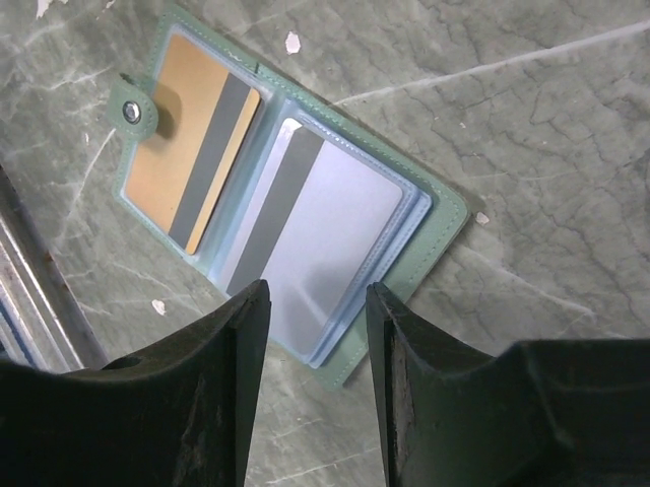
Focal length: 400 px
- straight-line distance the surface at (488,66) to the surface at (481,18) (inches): 0.6
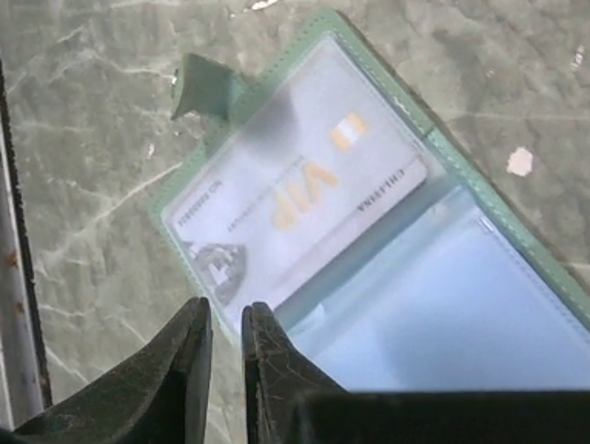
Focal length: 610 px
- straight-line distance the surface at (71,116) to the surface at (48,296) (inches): 3.3
